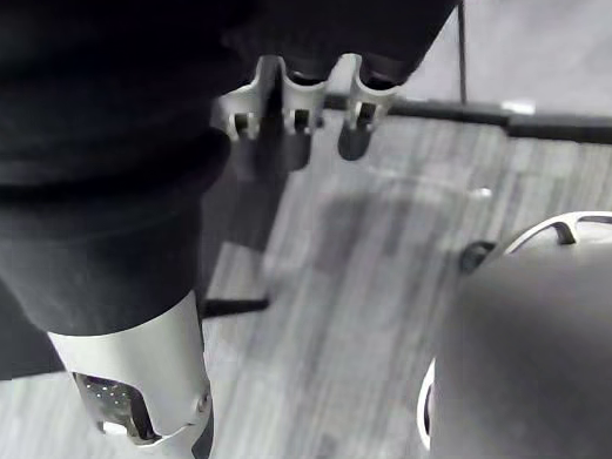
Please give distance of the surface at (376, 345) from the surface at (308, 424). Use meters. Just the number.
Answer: 0.182
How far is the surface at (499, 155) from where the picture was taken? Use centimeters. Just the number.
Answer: 56.7
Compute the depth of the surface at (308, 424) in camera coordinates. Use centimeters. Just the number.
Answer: 61.1
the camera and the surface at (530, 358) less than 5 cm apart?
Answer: nope
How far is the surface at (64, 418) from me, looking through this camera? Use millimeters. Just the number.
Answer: 878
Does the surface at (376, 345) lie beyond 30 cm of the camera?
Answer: yep
